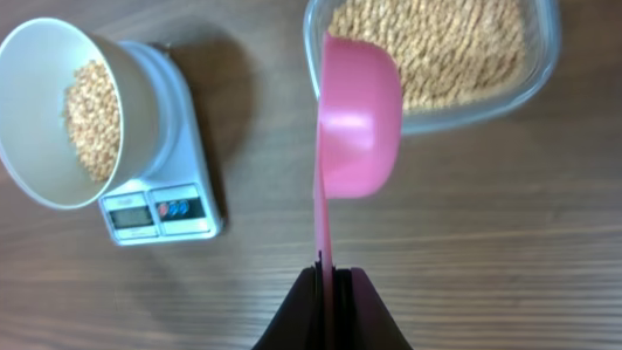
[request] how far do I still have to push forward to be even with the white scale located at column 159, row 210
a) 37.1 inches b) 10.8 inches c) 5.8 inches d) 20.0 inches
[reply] b
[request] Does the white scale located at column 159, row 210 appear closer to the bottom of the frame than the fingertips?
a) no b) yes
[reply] a
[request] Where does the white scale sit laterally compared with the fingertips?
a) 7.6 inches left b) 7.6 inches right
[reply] a
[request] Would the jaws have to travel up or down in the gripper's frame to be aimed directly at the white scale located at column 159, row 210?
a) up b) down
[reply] b
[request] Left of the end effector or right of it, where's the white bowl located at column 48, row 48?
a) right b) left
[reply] b
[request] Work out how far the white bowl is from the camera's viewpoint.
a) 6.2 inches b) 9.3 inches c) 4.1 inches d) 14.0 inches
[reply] d
